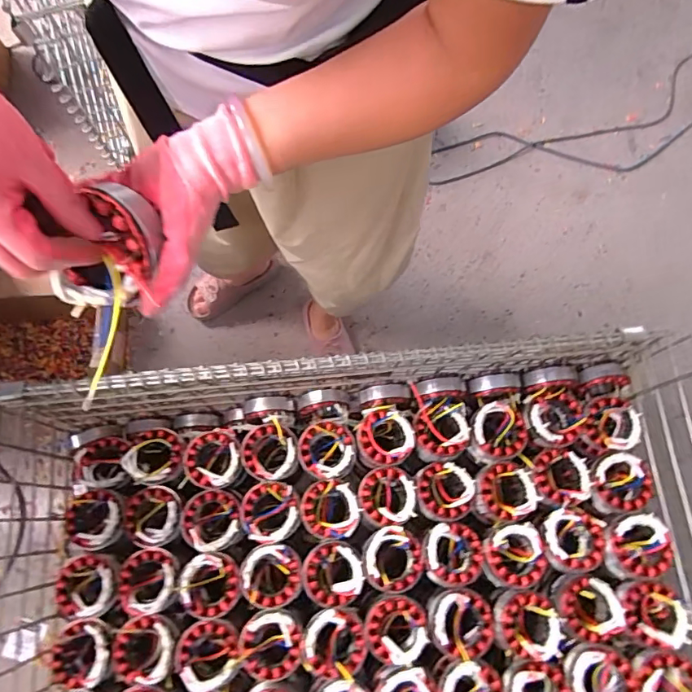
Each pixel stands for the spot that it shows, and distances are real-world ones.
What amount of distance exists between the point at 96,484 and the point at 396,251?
23.77 inches

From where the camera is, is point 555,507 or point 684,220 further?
point 684,220

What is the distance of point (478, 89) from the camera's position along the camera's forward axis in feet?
1.094

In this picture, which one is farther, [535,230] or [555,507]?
[535,230]

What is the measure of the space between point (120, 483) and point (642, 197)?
4.788ft

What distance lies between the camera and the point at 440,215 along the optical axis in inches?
52.25

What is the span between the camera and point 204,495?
740 millimetres

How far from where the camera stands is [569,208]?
4.396 feet

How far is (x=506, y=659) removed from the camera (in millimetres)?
690

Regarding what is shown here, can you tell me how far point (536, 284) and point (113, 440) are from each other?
1.034 metres

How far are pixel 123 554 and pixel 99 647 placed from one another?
13.3 cm

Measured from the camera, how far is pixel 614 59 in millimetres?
1518

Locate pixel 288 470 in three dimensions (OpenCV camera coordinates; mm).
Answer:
(-89, 192, 753)

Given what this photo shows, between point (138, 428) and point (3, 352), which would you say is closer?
point (138, 428)

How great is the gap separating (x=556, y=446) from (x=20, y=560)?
1163mm

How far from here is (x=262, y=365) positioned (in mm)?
693

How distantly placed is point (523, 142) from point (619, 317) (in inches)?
22.14

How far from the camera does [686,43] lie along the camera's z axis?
148.2 centimetres

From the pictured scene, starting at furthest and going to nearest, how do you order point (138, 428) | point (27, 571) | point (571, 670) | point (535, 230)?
point (535, 230), point (27, 571), point (138, 428), point (571, 670)

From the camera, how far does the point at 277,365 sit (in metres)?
0.694

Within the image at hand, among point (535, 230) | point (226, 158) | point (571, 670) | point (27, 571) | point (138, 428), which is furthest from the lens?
point (535, 230)

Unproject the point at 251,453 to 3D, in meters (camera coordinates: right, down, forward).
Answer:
(-0.147, 0.166, 0.755)

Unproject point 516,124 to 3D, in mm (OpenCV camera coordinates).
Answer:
(499, -649, 1422)
